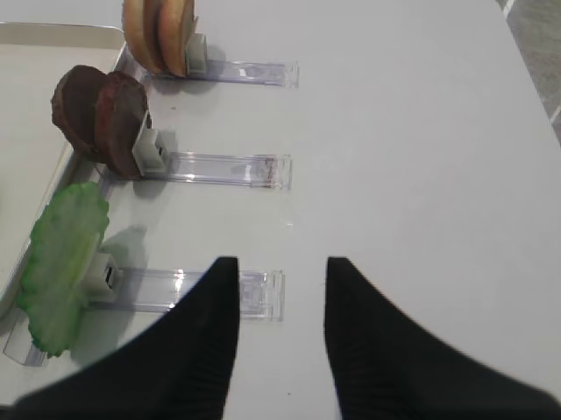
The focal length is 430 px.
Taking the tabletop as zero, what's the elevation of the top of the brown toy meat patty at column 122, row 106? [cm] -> approximately 9.5 centimetres
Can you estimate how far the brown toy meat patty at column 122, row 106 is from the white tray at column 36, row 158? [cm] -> approximately 13.3 centimetres
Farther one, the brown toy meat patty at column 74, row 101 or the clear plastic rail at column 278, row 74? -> the clear plastic rail
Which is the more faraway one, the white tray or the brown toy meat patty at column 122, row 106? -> the white tray
